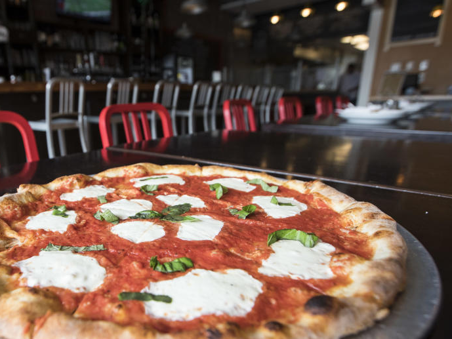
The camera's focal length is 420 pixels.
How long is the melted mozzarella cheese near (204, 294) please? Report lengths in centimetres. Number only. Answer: 9.9
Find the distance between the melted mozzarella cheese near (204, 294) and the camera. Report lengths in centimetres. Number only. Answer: 34.9
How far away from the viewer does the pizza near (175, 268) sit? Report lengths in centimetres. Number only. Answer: 39.1
